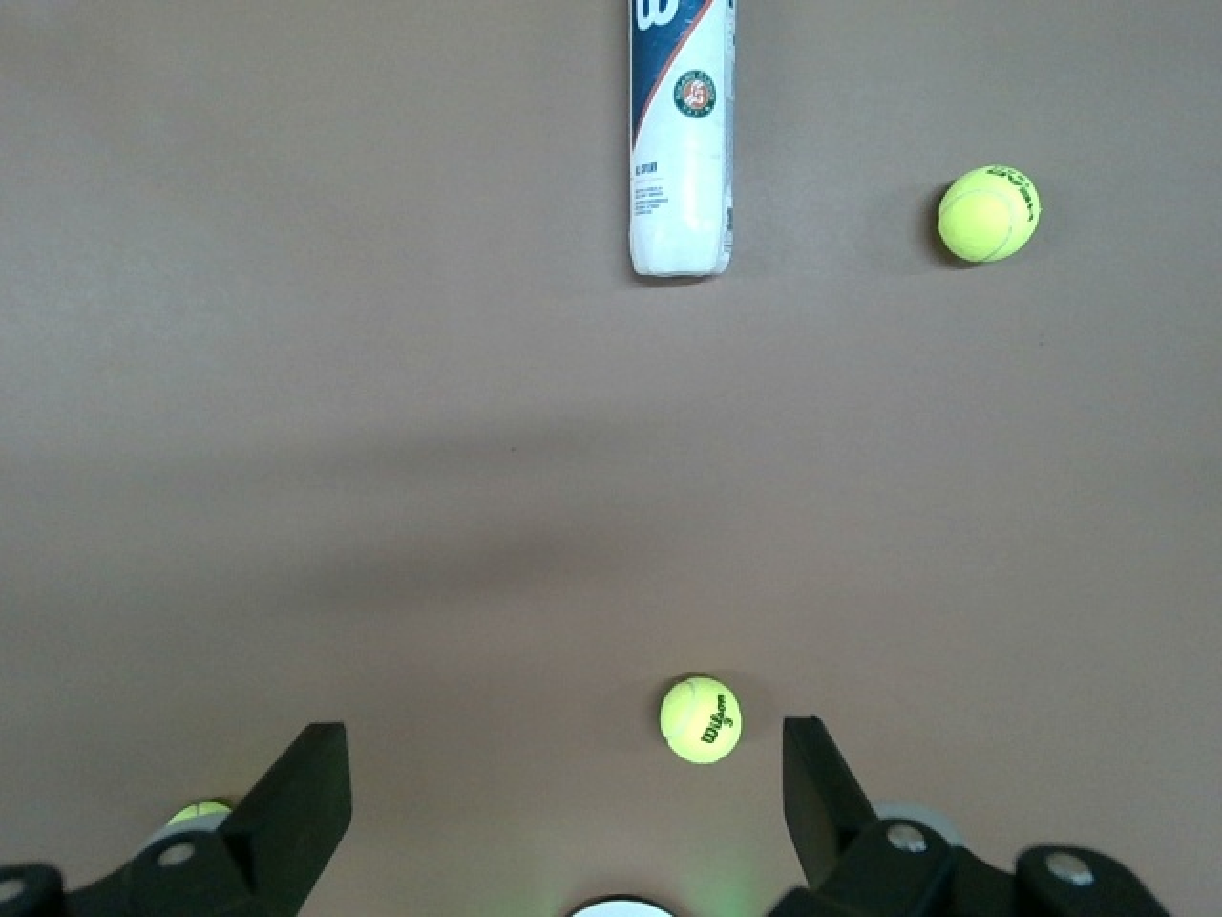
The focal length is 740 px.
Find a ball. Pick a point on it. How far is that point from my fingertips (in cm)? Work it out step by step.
Where the fingertips would meet: at (567, 730), depth: about 16.4 cm
Ball: at (990, 209), depth: about 51.5 cm
Forward = object depth - fingertip depth = 51.5 - 16.4 = 35.1 cm
Right of the fingertips: about 27.4 cm
Down from the fingertips: about -23.7 cm
Total distance = sqrt(forward^2 + right^2 + down^2) = sqrt(35.1^2 + 27.4^2 + (-23.7)^2) = 50.4 cm
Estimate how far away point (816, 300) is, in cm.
58.2
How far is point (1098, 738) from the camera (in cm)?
64.5
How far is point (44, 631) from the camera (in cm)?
65.0
